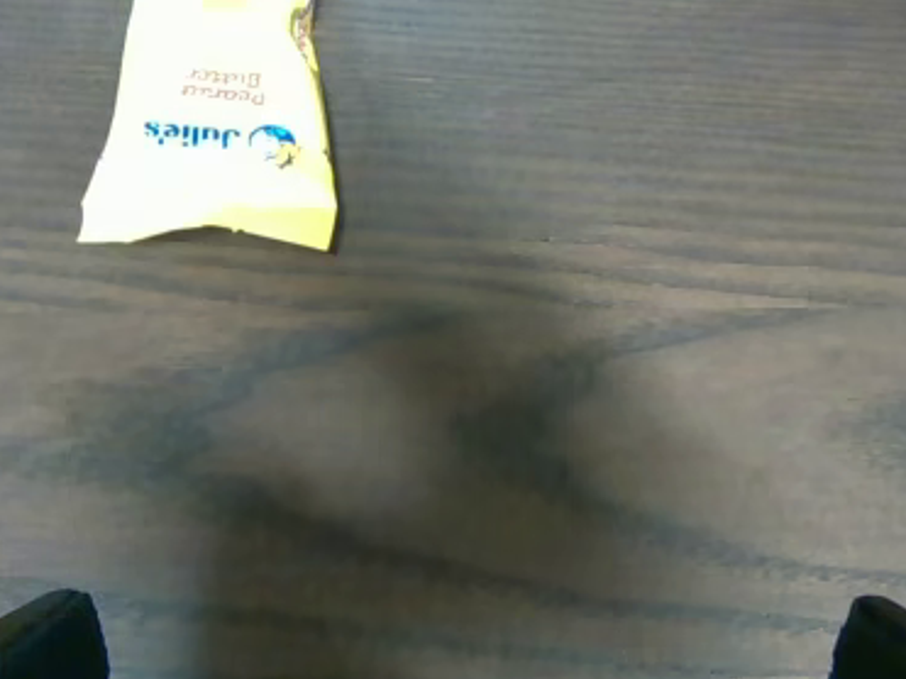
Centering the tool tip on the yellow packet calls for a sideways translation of 6cm left.
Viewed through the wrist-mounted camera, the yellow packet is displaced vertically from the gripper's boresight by 3cm up.
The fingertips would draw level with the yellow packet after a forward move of 14cm.
